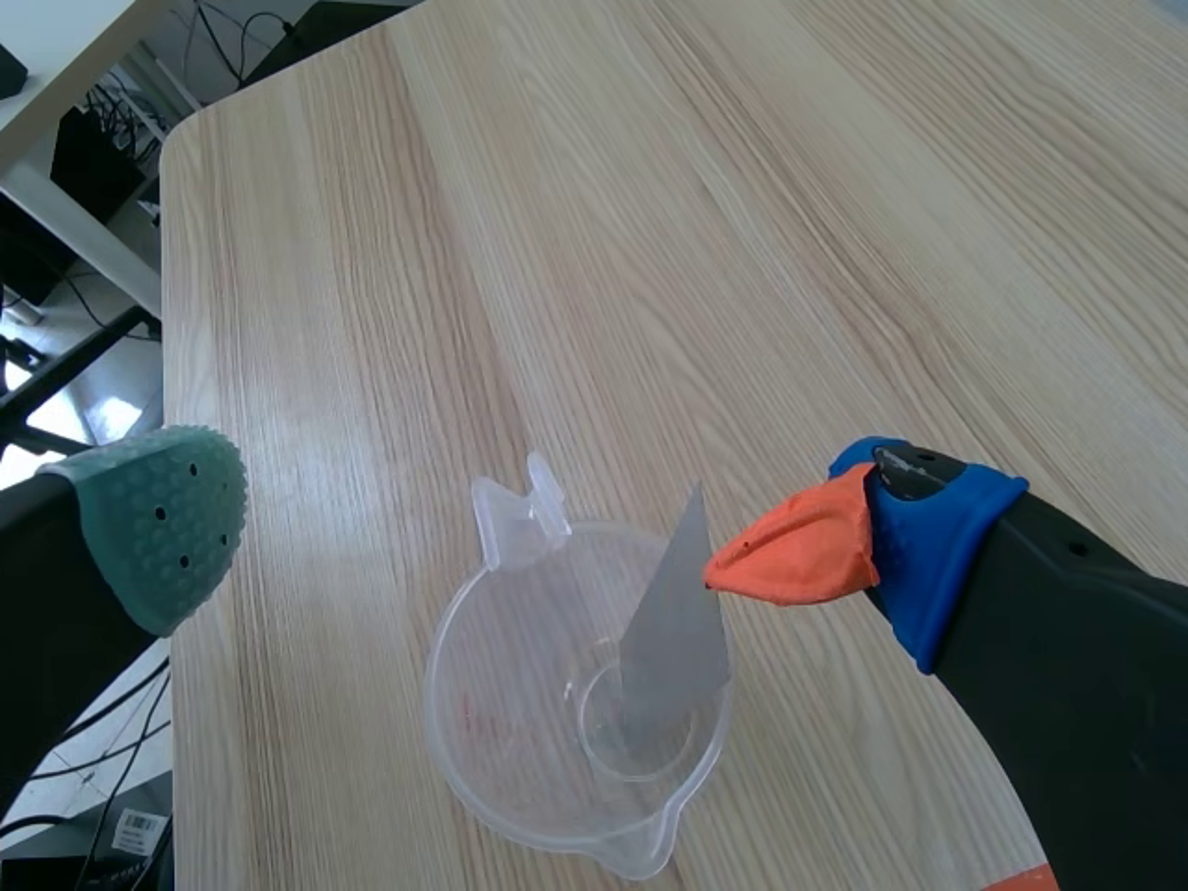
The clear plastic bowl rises 9 centimetres from the table.
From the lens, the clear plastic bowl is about 28 centimetres away.
